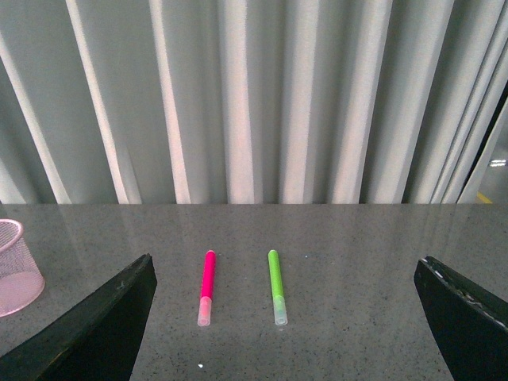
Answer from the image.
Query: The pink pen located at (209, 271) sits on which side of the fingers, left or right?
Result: left
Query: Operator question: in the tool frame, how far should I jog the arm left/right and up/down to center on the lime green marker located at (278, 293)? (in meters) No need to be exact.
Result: right 0.02 meters; down 0.27 meters
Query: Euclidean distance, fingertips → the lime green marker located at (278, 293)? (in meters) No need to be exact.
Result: 0.35 meters
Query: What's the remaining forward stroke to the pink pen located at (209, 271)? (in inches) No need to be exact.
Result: 11 inches
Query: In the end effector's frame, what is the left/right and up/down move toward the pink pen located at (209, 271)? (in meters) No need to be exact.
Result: left 0.08 meters; down 0.27 meters
